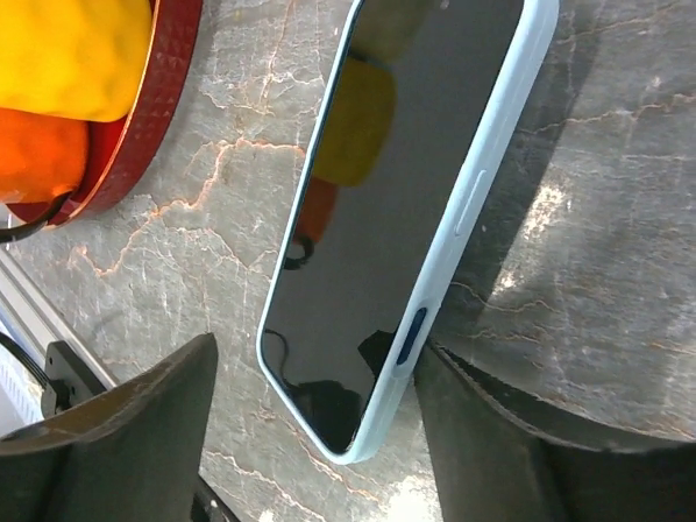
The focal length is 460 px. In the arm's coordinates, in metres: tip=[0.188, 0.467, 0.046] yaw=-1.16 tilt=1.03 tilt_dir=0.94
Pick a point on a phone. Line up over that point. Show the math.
Phone: pixel (431, 84)
Spot straight below the gripper: (320, 343)
Error right in the picture ≈ 0.042 m
Error up in the picture ≈ 0.072 m
Picture right, in the arm's axes = (cos(yaw), sin(yaw)) = (cos(-1.16), sin(-1.16)) = (0.399, -0.917)
Picture up, in the arm's axes = (-sin(yaw), cos(yaw)) = (0.917, 0.399)
Move = error right × picture right + error up × picture up = 0.042 × (0.399, -0.917) + 0.072 × (0.917, 0.399) = (0.083, -0.010) m
Goal = tip + move = (0.188, 0.467) + (0.083, -0.010) = (0.271, 0.457) m
Distance to move = √(0.083² + (-0.010)²) = 0.084 m
Lined up before moving (within 0.02 m)? 0.084 ≥ 0.02, so no
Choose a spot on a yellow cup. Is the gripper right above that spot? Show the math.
Yellow cup: pixel (65, 58)
Spot straight below the gripper: (320, 343)
Error right in the picture ≈ -0.128 m
Error up in the picture ≈ 0.121 m
Picture right, in the arm's axes = (cos(yaw), sin(yaw)) = (cos(-1.16), sin(-1.16)) = (0.399, -0.917)
Picture up, in the arm's axes = (-sin(yaw), cos(yaw)) = (0.917, 0.399)
Move = error right × picture right + error up × picture up = -0.128 × (0.399, -0.917) + 0.121 × (0.917, 0.399) = (0.060, 0.166) m
Goal = tip + move = (0.188, 0.467) + (0.060, 0.166) = (0.248, 0.633) m
Distance to move = √(0.060² + 0.166²) = 0.177 m
Lined up (within 0.02 m)? 0.177 ≥ 0.02, so no
